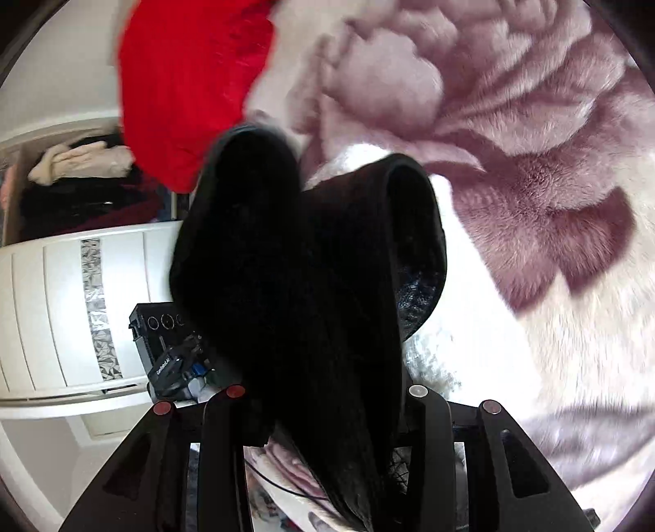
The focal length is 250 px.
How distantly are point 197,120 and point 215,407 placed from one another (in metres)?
0.699

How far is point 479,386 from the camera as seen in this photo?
15.0 centimetres

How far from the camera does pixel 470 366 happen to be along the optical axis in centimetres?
15.3

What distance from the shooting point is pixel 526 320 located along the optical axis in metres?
0.132

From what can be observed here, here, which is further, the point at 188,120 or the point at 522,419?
the point at 188,120

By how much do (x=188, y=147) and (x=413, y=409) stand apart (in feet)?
2.774

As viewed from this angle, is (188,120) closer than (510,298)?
No

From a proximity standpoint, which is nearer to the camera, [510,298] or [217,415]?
[217,415]

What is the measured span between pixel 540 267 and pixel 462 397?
0.362 ft

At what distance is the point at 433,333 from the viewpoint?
16.9 cm

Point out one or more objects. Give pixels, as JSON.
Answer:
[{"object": "white cabinet", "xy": [61, 311]}]

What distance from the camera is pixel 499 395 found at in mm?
143

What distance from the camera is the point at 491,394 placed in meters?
0.146

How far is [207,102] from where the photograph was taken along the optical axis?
0.466 meters

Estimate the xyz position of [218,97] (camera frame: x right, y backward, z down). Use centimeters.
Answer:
(-26.7, -46.5, -44.2)

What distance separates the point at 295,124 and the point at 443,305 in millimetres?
361

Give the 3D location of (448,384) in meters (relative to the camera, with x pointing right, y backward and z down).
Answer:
(0.090, -0.162, 0.080)

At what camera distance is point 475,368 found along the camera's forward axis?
15.1 centimetres
